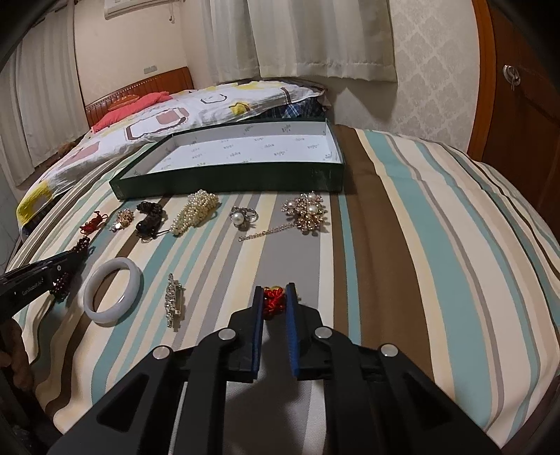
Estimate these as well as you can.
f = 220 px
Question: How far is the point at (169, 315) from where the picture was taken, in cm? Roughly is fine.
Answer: Roughly 13cm.

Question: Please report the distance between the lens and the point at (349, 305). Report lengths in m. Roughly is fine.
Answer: 0.13m or so.

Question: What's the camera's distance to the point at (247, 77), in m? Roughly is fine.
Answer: Somewhere near 1.10m.

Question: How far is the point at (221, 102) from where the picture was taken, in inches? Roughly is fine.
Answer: About 29in.

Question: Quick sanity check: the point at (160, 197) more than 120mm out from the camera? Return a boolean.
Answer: true

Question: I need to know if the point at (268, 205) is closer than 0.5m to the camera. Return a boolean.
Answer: true

